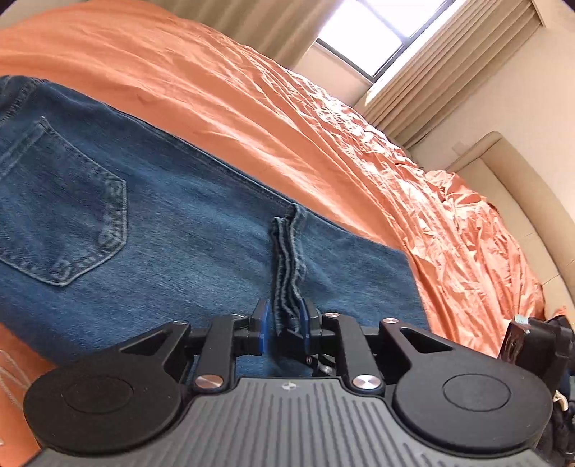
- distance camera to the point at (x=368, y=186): 59 cm
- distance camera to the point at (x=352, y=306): 31 cm
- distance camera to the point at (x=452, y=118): 174 cm
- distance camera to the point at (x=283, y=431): 5 cm
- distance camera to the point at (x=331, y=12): 110 cm
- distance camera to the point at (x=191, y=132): 31 cm
